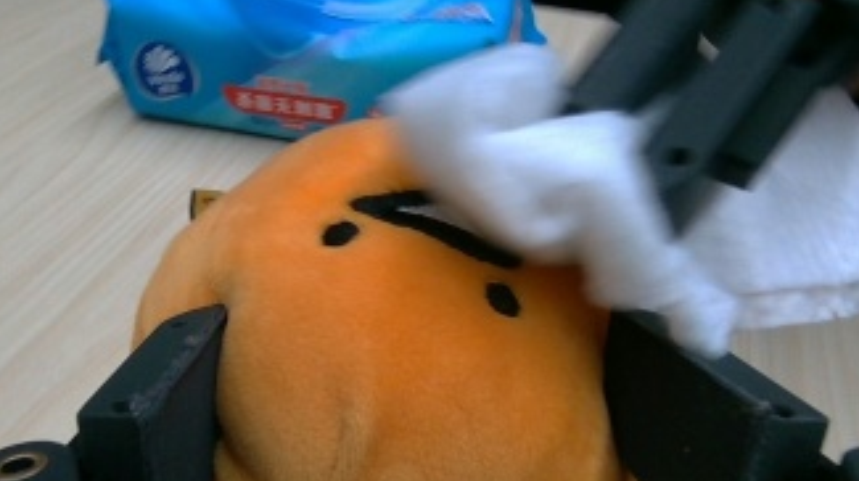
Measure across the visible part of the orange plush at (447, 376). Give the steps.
Real span: about 5.7 cm
Endpoints: (221, 419), (600, 347)
Span in pixels = sqrt((600 - 221)^2 + (419 - 347)^2) = 386 px
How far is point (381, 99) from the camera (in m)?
0.252
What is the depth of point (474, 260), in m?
0.084
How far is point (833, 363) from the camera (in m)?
0.198
